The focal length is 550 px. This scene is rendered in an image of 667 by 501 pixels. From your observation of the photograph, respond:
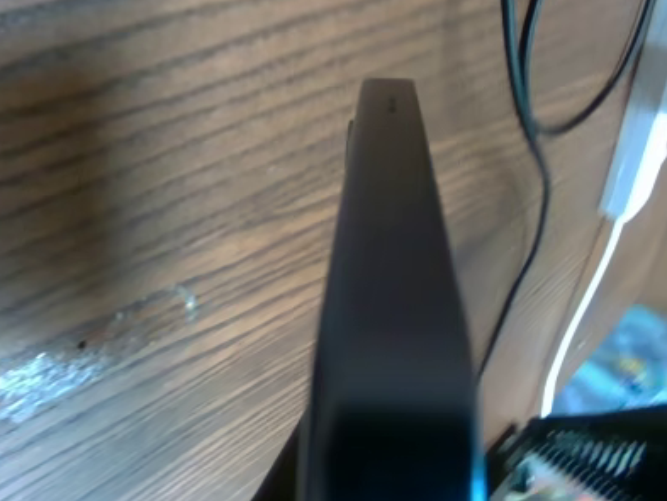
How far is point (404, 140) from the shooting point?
0.096m

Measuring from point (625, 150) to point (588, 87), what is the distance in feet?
0.385

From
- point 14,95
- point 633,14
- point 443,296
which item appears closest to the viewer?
point 443,296

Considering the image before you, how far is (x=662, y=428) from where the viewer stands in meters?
0.259

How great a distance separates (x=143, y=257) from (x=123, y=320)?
2.0 cm

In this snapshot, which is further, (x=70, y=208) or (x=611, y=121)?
(x=611, y=121)

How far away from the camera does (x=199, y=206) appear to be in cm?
16.3

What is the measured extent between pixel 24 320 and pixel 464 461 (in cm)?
12.5

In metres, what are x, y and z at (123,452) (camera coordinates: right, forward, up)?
(-0.068, 0.183, -0.066)

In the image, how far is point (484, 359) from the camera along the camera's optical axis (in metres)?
0.410

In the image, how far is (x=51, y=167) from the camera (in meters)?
0.128

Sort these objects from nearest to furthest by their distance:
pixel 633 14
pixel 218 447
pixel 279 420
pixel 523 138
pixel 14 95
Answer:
pixel 14 95 → pixel 218 447 → pixel 279 420 → pixel 523 138 → pixel 633 14

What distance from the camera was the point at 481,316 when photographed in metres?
0.369

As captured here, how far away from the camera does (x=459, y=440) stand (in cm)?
5.1

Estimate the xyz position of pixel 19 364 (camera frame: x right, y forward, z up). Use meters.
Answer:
(-0.080, 0.143, -0.029)

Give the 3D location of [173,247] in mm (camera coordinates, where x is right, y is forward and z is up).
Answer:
(-46, 162, 1)

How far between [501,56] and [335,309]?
22.6 cm

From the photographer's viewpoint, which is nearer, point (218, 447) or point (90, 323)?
point (90, 323)

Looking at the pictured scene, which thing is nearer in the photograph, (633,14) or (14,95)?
(14,95)

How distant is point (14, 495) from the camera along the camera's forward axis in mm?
159

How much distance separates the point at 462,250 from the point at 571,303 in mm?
283

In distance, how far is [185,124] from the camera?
0.148 metres

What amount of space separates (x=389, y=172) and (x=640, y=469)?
25.4cm
